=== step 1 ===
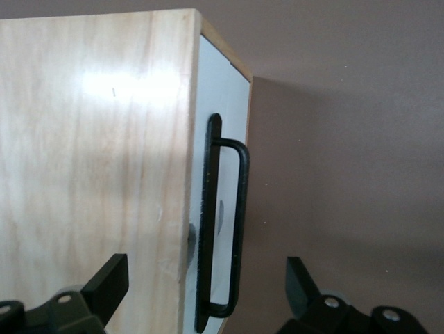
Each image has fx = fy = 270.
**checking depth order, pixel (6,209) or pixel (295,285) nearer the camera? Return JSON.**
{"value": "pixel (295,285)"}

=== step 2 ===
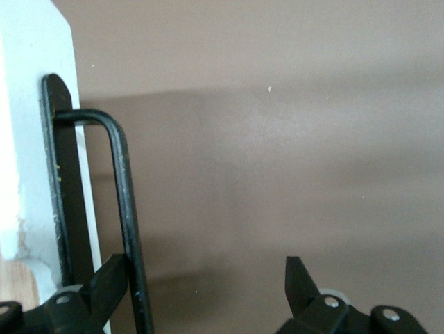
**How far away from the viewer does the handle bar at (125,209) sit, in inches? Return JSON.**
{"value_in": 5.6}

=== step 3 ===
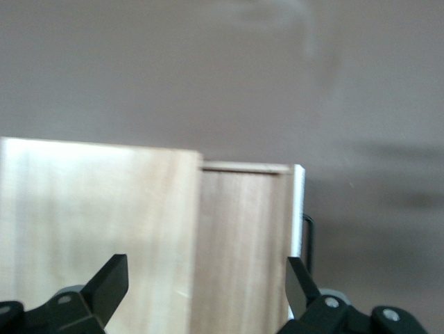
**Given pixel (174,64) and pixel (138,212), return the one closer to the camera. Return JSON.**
{"value": "pixel (138,212)"}

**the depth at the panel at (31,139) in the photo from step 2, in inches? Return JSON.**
{"value_in": 5.1}

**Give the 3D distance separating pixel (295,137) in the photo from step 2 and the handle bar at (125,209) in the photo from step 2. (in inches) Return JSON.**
{"value_in": 8.7}

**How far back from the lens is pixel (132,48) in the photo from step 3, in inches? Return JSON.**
{"value_in": 22.1}

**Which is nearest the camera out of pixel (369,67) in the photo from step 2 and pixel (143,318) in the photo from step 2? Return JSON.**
{"value": "pixel (143,318) in the photo from step 2"}

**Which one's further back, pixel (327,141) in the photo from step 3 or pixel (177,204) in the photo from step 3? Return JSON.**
{"value": "pixel (327,141) in the photo from step 3"}

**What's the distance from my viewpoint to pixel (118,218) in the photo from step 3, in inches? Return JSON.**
{"value_in": 13.6}

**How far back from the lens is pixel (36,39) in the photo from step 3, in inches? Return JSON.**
{"value_in": 21.9}

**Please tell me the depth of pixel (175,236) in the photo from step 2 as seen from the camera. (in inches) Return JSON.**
{"value_in": 11.5}

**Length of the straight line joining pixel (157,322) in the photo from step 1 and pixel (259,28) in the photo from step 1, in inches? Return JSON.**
{"value_in": 14.3}

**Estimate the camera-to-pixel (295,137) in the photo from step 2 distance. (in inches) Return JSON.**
{"value_in": 12.2}

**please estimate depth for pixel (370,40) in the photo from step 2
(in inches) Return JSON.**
{"value_in": 12.7}

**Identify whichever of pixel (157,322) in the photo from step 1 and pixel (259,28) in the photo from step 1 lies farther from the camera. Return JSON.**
{"value": "pixel (259,28) in the photo from step 1"}

